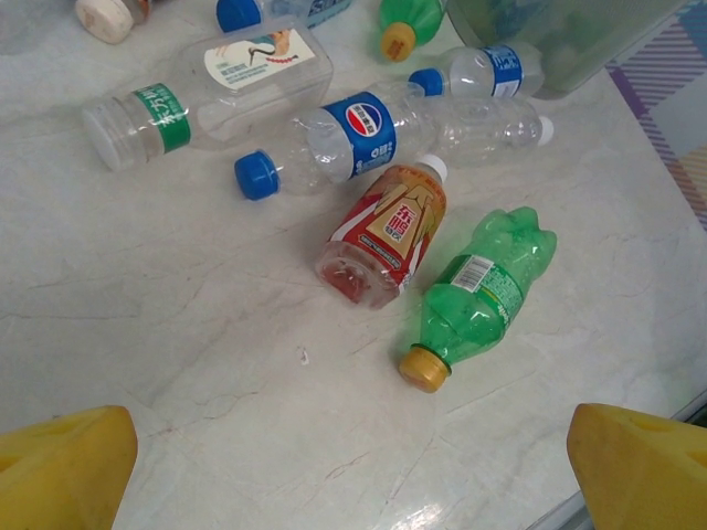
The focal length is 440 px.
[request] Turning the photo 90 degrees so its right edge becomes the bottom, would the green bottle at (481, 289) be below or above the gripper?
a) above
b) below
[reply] b) below
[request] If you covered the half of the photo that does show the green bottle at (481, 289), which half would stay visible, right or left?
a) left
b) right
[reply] a) left
